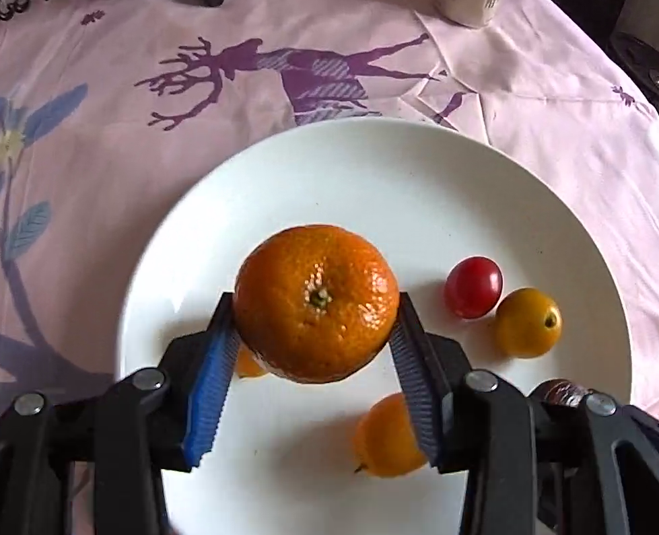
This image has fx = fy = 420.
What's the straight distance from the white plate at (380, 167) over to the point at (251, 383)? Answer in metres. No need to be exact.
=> 0.14 m.
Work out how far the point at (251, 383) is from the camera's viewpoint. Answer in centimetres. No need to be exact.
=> 19 cm.
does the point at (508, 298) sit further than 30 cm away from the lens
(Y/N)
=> N.
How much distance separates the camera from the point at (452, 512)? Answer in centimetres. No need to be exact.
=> 17 cm.
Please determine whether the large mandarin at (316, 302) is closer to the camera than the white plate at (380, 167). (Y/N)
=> Y.
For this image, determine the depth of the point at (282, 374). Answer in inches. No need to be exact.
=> 4 in.
